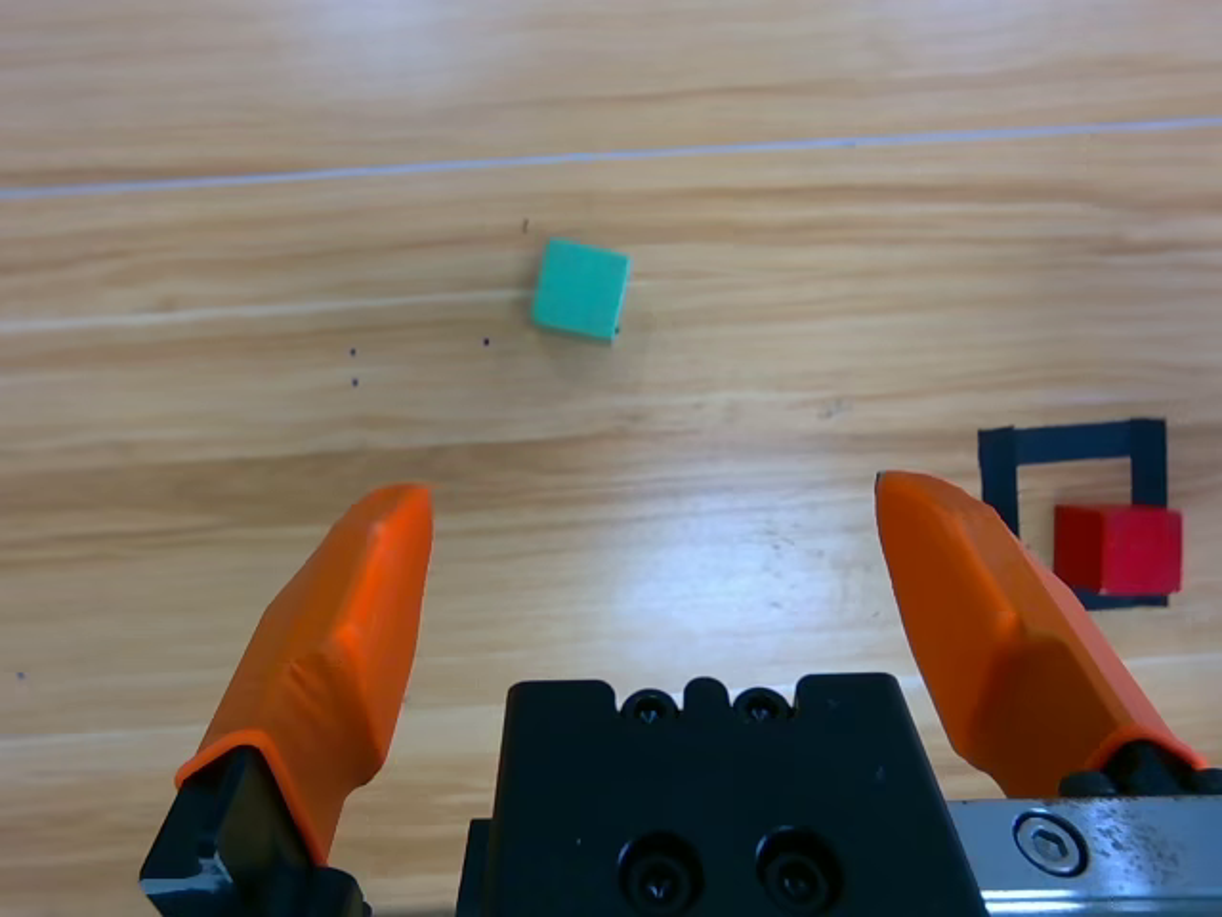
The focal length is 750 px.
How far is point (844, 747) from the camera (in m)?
0.07
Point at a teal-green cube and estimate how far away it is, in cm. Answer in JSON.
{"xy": [583, 277], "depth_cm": 35.0}
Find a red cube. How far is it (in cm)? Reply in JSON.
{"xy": [1114, 549], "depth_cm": 36.0}
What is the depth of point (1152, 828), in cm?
6.9
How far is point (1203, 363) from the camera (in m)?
0.40
